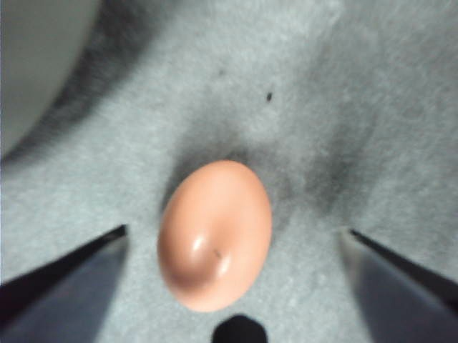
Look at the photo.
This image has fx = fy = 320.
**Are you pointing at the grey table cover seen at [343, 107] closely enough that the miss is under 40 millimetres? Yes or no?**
no

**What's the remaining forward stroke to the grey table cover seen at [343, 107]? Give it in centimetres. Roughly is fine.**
about 3 centimetres

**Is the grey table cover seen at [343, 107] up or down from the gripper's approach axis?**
up

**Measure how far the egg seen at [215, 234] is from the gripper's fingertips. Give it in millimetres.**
about 20 millimetres

